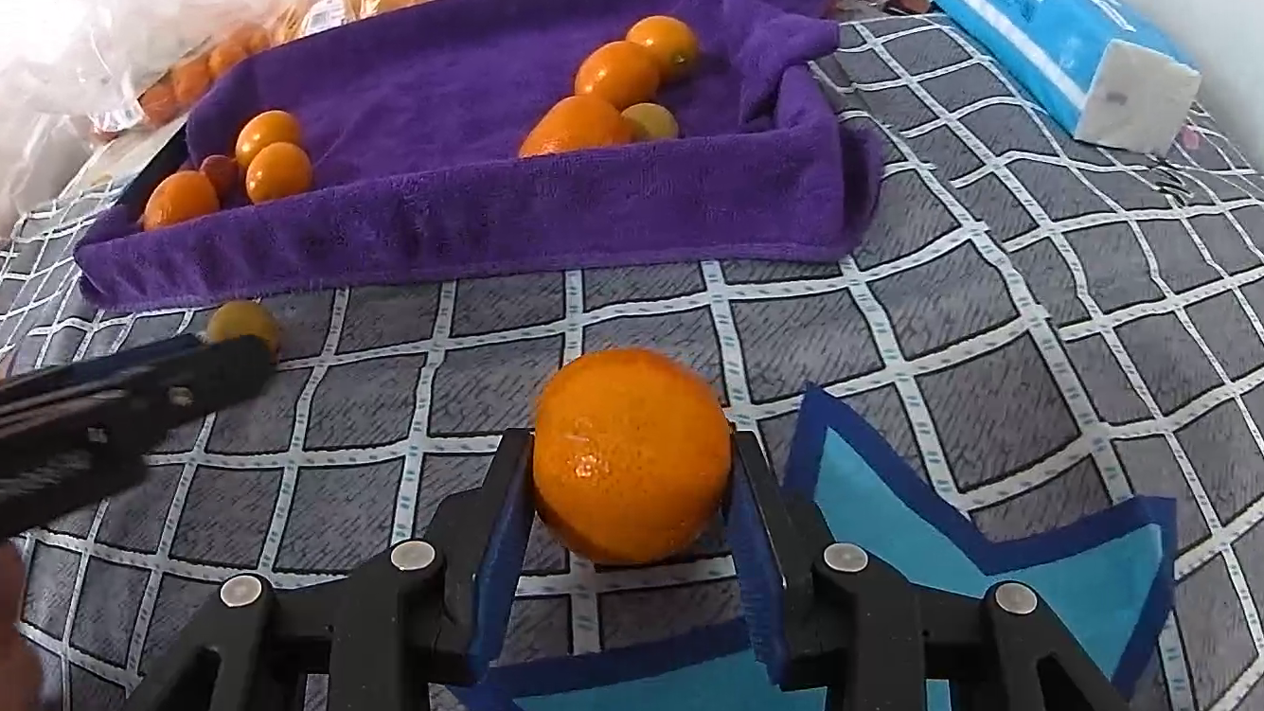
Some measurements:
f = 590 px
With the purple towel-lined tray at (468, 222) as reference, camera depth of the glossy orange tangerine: closer.
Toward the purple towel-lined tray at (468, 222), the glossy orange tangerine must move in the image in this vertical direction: up.
